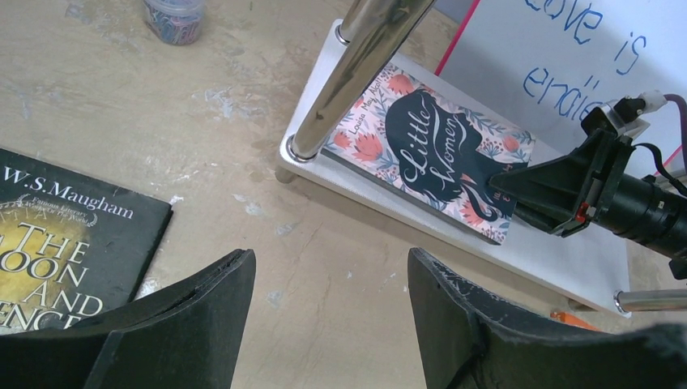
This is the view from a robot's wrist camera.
(1) how much to nudge the hand left or right for the black Maugham book at 82,227
In centimetres, please. No need to be exact. Format: JSON Count right as positive.
Solution: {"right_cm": -21}
(2) how much to nudge the hand left or right for the chrome leg at 387,18
In centimetres, please. No need to be exact. Format: JSON Count right as positive.
Solution: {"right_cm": 3}
(3) how much to nudge the hand left or right for the floral book at 428,146
In centimetres, please. No need to be exact. Format: JSON Use signs: + is right.
Solution: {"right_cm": 9}
(4) What distance along the pointing axis separates the jaws from the chrome leg at 387,18 (centimetres)? No need to be exact. Format: JSON
Solution: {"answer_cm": 10}
(5) How far is the floral book at 428,146 from me, looking through this camera (centimetres)? No need to be exact. Format: JSON
Solution: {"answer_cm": 35}
